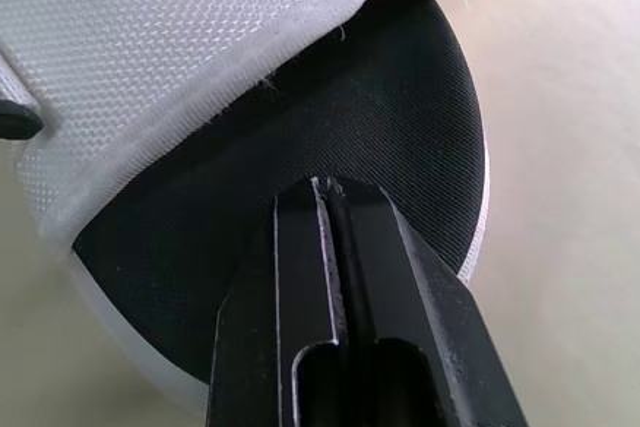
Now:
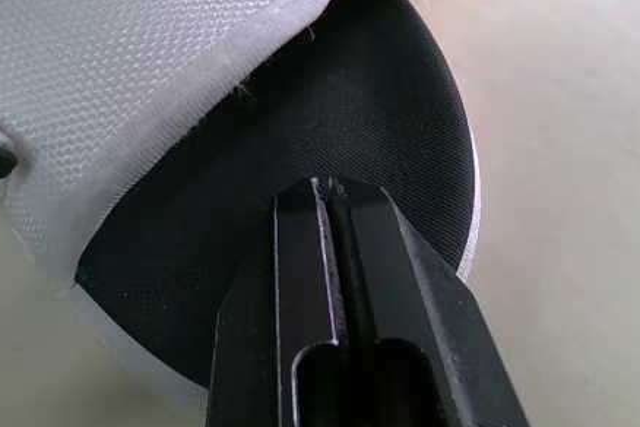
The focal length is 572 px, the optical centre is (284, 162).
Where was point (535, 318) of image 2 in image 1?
[537, 307]
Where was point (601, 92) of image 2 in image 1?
[604, 86]
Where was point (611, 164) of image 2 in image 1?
[614, 156]
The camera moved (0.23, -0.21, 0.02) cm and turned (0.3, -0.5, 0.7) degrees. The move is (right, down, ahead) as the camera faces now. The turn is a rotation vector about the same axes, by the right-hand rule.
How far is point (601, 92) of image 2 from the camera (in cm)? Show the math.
Match in image 1: (604, 86)
Lens distortion: small
Without the rotation = (604, 86) rotated by (-0.3, 0.5, -0.7) degrees = (609, 85)
Disparity in x = 609 - 601 = 8 px, too small to triangulate
Depth ≈ 13.8 cm
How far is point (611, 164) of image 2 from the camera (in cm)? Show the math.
Match in image 1: (614, 156)
Lens distortion: small
Without the rotation = (614, 156) rotated by (-0.3, 0.5, -0.7) degrees = (621, 155)
Disparity in x = 621 - 611 = 10 px
Pixels from centre = 621 - 284 = 337 px
Depth = (focal length * move right - pixels from centre * move ahead) / disparity = (572 * 0.23 - 337 * 0.02) / 10 = (131.56 - 6.74) / 10 = 124.82 / 10 = 12.5 cm
